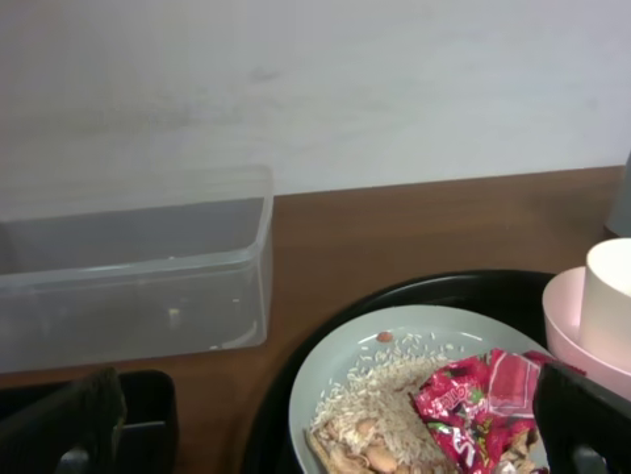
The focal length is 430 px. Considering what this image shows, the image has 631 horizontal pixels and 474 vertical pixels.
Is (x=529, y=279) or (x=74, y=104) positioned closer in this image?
(x=529, y=279)

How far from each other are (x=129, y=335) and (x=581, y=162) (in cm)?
64.3

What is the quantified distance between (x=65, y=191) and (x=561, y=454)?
2.233 ft

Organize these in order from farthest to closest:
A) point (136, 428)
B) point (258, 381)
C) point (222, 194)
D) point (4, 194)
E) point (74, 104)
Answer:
point (4, 194)
point (74, 104)
point (222, 194)
point (258, 381)
point (136, 428)

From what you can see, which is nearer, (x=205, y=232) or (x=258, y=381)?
(x=258, y=381)

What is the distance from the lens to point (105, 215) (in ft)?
1.568

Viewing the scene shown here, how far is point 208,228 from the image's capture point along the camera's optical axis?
1.588ft

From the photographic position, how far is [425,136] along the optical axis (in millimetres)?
597

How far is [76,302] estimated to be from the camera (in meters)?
0.313

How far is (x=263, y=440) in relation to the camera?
261 mm

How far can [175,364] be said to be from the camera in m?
0.350

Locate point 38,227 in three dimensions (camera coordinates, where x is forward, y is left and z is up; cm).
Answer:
(48.2, 30.6, 1.1)

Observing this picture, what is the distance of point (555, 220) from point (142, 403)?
47.6 centimetres

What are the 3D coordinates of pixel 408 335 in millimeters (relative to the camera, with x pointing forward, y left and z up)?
(342, -75, -79)

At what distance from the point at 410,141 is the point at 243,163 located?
0.783ft

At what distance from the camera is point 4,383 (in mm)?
347

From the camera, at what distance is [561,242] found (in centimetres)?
45.7
